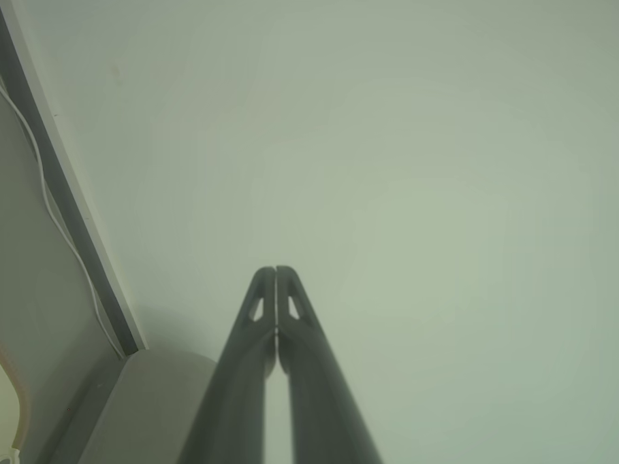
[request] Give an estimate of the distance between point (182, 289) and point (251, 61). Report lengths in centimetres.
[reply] That's roughly 54.1 cm.
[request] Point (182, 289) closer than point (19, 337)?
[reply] No.
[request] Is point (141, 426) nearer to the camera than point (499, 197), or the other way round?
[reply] Point (141, 426) is closer.
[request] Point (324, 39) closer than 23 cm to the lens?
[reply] No.
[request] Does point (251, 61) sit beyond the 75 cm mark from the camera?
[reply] No.
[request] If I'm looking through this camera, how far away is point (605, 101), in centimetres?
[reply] About 61.9 cm.
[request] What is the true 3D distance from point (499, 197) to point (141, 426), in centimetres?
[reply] My estimate is 83.8 cm.
